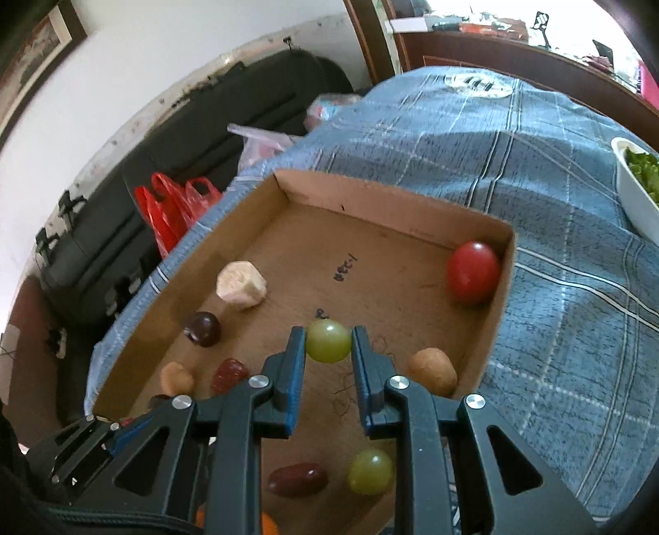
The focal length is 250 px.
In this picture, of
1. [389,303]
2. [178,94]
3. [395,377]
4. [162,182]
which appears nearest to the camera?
[395,377]

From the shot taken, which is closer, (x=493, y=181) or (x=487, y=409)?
(x=487, y=409)

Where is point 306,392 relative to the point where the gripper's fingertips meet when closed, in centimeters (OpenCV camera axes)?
(-1.2, 3.1, 0.1)

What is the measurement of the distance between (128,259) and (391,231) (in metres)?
1.07

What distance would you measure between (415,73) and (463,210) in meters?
0.41

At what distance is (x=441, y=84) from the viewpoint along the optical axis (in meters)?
0.30

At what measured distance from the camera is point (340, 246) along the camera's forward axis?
0.18 metres

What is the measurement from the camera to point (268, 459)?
112 millimetres

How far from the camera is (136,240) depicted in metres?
0.81

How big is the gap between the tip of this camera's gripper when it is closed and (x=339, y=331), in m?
0.02

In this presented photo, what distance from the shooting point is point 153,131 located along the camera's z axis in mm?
746

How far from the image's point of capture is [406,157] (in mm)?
205

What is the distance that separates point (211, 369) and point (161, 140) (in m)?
0.98

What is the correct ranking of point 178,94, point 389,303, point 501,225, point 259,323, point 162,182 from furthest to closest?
point 178,94 → point 162,182 → point 259,323 → point 389,303 → point 501,225

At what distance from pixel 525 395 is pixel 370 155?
0.22 m

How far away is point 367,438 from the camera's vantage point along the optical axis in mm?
107

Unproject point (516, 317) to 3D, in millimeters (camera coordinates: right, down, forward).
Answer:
(111, 27, 115)

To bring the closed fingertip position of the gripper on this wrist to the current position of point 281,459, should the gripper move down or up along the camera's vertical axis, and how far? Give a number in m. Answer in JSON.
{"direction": "down", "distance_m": 0.068}

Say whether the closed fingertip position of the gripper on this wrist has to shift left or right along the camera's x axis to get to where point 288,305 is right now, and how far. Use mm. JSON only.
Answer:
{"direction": "left", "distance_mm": 26}

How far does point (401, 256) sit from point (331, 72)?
1.10 metres

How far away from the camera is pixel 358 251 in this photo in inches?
6.89

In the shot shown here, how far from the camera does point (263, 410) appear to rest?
0.227 ft

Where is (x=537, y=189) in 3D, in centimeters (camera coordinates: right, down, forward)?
(17.0, -6.5, 14.3)

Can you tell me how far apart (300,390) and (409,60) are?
3.764 feet

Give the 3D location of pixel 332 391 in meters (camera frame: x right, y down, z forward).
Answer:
(0.003, 0.065, 0.127)

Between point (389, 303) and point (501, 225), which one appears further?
point (389, 303)

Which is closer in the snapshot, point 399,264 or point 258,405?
point 258,405
